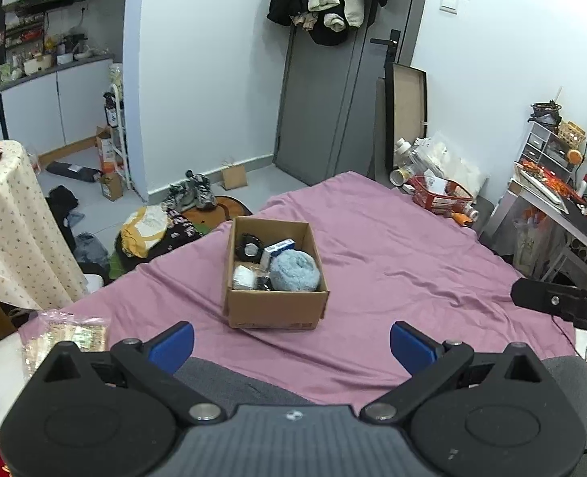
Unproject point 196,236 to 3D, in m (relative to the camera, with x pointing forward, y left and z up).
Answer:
(1.094, 0.368, 0.009)

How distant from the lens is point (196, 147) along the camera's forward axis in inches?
56.86

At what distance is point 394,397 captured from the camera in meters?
0.062

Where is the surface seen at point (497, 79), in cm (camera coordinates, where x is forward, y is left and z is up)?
(83.5, -78.5, 62.5)

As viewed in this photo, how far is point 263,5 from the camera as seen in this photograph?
46.38 inches

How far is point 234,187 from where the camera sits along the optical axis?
1627 millimetres

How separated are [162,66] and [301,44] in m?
0.774

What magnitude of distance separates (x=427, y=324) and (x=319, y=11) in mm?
1275

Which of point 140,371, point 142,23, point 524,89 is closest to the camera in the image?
point 140,371

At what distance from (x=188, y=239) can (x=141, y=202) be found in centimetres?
55.8

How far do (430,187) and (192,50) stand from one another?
115.2 cm

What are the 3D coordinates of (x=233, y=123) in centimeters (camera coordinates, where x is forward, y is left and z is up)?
(153.1, 32.7, 63.4)

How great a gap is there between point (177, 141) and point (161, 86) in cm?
30.4

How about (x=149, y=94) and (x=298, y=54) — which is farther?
(x=298, y=54)

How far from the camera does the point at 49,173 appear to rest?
5.023 ft

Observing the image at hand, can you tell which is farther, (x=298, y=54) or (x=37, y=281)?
(x=298, y=54)

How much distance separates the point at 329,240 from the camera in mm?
658

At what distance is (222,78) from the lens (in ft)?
4.304

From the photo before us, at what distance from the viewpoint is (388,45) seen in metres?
1.078

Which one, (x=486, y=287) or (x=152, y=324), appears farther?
(x=486, y=287)

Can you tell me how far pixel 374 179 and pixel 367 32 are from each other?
774mm

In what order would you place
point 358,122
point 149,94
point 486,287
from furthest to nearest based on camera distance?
point 358,122
point 149,94
point 486,287

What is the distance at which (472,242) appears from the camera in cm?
72.6
